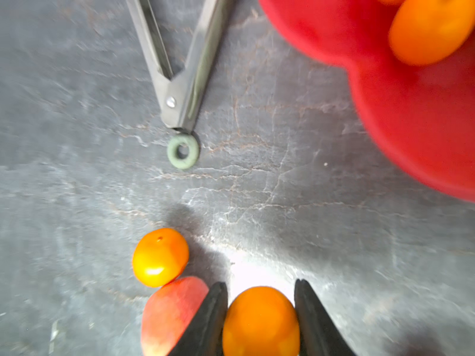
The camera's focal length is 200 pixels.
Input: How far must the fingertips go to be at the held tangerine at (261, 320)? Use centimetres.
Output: around 2.2 cm
